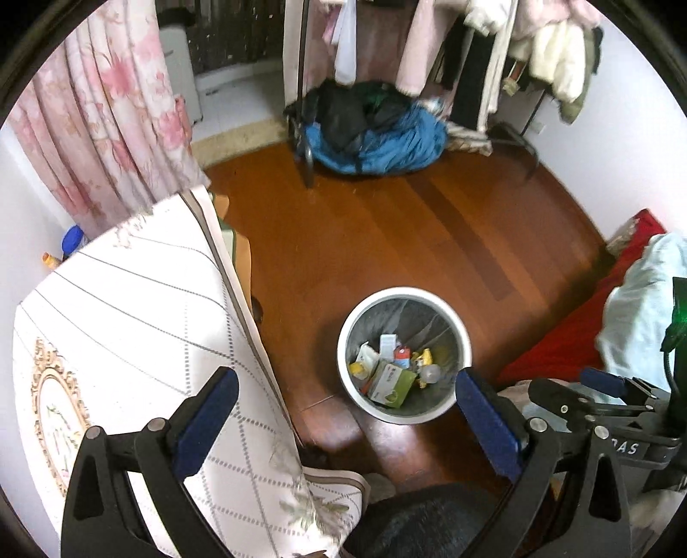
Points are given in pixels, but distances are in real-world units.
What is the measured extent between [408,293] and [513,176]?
4.092 feet

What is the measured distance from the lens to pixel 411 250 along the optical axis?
861mm

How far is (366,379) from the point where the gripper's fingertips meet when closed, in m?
0.481

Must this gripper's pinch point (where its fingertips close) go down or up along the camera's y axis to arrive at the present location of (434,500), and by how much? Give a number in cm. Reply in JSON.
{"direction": "down", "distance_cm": 19.6}

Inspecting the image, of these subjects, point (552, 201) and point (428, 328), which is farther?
point (552, 201)

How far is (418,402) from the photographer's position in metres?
0.474

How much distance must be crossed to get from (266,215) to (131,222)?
0.584 meters

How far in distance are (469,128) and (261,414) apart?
3.666 feet

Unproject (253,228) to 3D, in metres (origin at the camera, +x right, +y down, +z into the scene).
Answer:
(-0.317, -0.214, 0.848)

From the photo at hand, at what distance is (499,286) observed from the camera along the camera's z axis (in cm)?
83.6

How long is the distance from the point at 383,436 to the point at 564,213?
153.8 centimetres

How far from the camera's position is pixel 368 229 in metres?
0.883

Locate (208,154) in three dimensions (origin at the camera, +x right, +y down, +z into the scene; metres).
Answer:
(-0.668, -0.666, 1.027)

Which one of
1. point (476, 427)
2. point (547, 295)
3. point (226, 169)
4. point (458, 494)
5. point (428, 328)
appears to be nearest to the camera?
point (476, 427)

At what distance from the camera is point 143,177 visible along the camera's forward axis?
0.689 metres

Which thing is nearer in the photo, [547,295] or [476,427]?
[476,427]

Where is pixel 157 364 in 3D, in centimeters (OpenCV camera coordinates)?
(-21.9, 8.4, 23.9)

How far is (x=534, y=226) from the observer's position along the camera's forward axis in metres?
1.005

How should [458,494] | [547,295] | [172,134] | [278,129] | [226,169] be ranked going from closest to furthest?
[458,494] → [172,134] → [547,295] → [226,169] → [278,129]

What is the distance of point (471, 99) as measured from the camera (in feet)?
2.354

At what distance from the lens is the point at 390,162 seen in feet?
2.935

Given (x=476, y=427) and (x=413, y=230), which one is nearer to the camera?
(x=476, y=427)

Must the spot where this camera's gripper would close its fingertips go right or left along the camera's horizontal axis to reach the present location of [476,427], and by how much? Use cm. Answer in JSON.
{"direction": "right", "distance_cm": 5.2}

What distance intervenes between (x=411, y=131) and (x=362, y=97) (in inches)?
8.82

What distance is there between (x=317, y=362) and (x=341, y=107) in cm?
83.1

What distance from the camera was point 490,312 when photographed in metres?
0.790

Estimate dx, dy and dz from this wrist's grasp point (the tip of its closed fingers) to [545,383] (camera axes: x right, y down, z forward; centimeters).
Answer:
(13.3, 2.6, 0.0)
